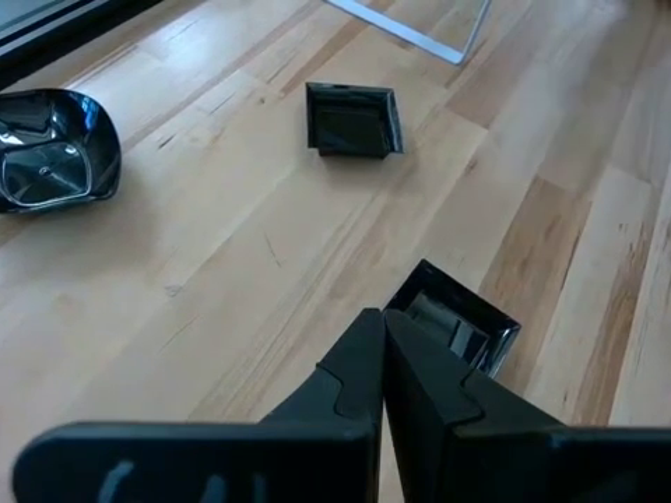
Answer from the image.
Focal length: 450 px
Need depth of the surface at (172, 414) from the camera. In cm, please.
20.3 centimetres.

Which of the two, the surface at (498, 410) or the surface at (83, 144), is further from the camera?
The surface at (83, 144).

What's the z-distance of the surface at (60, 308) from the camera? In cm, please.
22.3 centimetres.

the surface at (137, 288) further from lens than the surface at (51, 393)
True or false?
True.

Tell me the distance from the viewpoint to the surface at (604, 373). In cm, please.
24.1 centimetres.

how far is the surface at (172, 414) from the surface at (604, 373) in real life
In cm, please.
22.2 centimetres.

